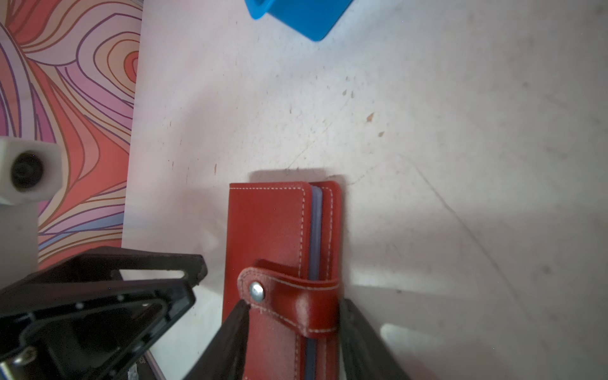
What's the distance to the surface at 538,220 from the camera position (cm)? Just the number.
5.9

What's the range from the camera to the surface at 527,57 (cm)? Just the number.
6.3

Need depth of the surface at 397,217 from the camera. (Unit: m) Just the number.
0.084

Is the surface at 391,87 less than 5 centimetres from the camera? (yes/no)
No.

